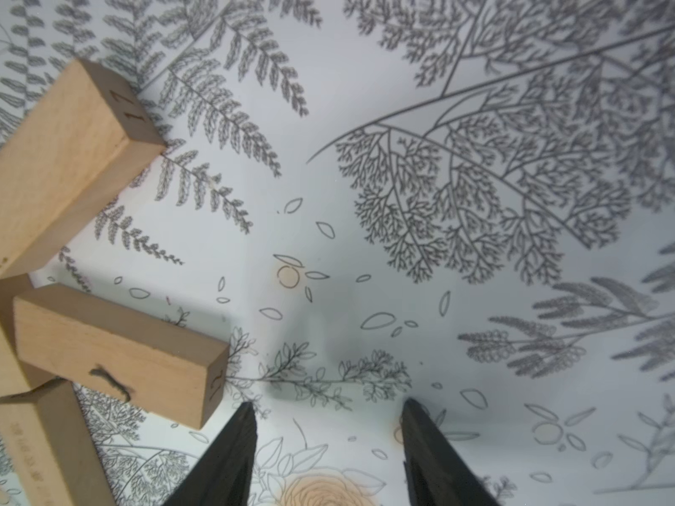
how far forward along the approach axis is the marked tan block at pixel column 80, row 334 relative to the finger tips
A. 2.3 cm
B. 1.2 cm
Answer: B
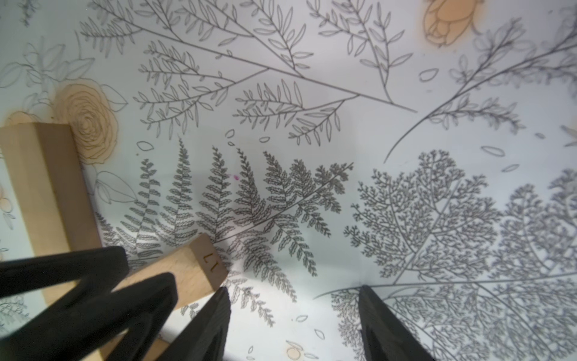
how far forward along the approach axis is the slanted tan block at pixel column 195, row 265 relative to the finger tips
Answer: 0.5 cm
